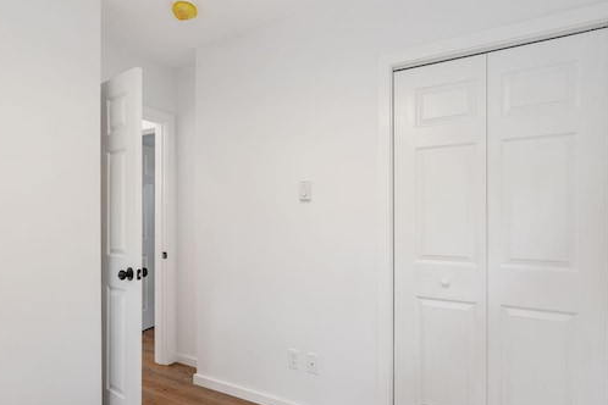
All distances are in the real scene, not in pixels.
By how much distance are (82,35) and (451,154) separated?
2033 mm

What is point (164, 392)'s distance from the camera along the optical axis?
2551mm

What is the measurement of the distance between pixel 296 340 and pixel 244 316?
0.41 meters

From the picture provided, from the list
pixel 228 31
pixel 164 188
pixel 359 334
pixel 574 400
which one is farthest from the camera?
pixel 164 188

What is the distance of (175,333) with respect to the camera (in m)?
3.12

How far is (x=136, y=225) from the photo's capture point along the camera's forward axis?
1.95 m

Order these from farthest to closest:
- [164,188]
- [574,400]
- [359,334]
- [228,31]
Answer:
[164,188] > [228,31] > [359,334] > [574,400]

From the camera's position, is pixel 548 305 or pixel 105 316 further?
pixel 105 316

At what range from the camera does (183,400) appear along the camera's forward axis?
2.43 meters

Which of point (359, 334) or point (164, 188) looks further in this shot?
point (164, 188)

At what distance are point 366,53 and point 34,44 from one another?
168 centimetres

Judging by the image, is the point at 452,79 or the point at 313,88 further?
the point at 313,88

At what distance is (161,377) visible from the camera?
2.80 metres

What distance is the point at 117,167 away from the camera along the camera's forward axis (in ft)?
6.89

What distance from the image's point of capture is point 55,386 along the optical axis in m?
1.80

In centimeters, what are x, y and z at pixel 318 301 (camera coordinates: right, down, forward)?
(8, 59, 221)

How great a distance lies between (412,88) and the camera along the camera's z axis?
198 cm

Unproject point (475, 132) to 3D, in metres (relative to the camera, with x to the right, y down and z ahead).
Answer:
(0.83, -0.34, 1.82)

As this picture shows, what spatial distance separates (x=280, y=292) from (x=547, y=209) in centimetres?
151

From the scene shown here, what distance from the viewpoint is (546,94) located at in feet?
5.53

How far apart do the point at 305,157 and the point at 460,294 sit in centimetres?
114

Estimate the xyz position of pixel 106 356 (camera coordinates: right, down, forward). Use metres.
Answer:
(-1.16, 0.91, 2.15)

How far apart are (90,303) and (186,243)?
1.11 m
